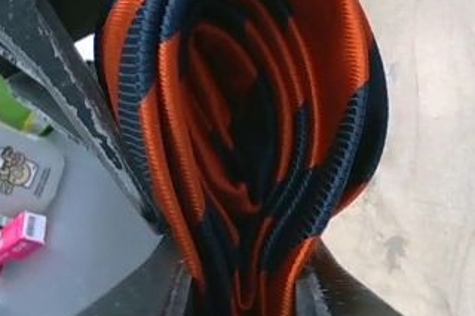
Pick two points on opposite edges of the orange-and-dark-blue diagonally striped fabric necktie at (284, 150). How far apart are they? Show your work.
Actual size: about 4.2 cm
Edges: (155, 197), (386, 115)
Size in the image = sqrt((386 - 155)^2 + (197 - 115)^2) = 245 px
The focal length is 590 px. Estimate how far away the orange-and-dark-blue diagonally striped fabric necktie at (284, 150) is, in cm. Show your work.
Distance from the camera = focal length * actual size / size in the image = 590 * 4.2 / 245 = 10.1 cm
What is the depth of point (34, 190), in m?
0.731
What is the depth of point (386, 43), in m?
0.447
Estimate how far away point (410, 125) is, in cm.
39.9
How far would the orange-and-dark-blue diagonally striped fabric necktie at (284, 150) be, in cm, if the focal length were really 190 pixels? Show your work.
Distance from the camera = focal length * actual size / size in the image = 190 * 4.2 / 245 = 3.3 cm
